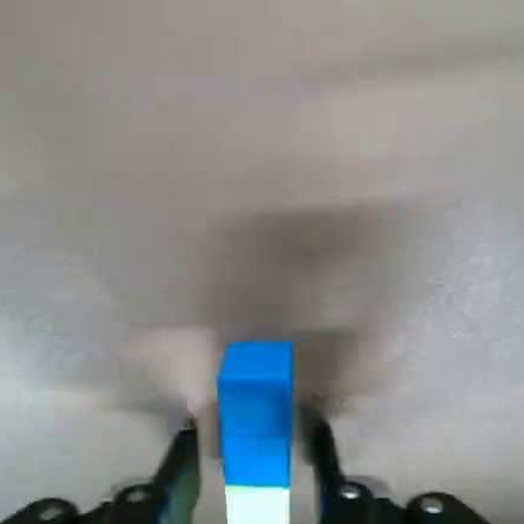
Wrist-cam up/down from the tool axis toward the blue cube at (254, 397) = Up
